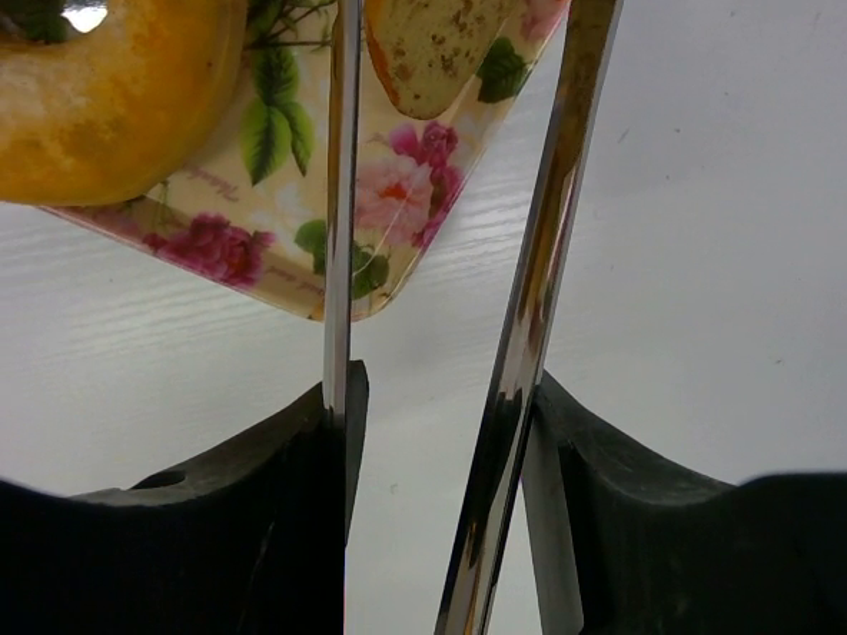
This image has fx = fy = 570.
Would nudging the bread at column 439, row 5 rightward in the camera's view give it more room from the golden doughnut at column 106, row 109?
A. no B. yes
Answer: B
To make space for a caption beside the bread at column 439, row 5, away from the golden doughnut at column 106, row 109, should the image be padded on the left or right edge?
A. left B. right
Answer: B
Sliding a ruler held flat across the picture from its top edge downward, which of the golden doughnut at column 106, row 109 or the bread at column 439, row 5 does the ruler reach first?
A. the golden doughnut B. the bread
Answer: B
